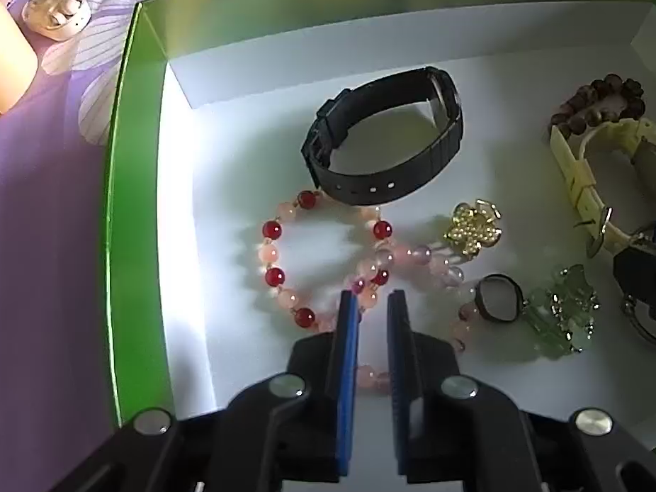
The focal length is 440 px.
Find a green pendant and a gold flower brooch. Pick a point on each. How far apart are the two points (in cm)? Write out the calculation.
Green pendant: at (565, 310), depth ≈ 16.2 cm
Gold flower brooch: at (474, 226), depth ≈ 17.1 cm
Difference across the image ≈ 5.2 cm
Depth difference = 17.1 - 16.2 = 0.9 cm
Straight-line distance = √(difference across the image² + depth difference²) = √(5.2² + 0.9²) = 5.3 cm
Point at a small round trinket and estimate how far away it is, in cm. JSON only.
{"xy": [57, 13], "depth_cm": 23.7}
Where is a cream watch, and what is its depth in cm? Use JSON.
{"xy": [645, 173], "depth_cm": 17.8}
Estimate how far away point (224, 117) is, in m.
0.21
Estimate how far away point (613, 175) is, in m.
0.19
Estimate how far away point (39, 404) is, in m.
0.14
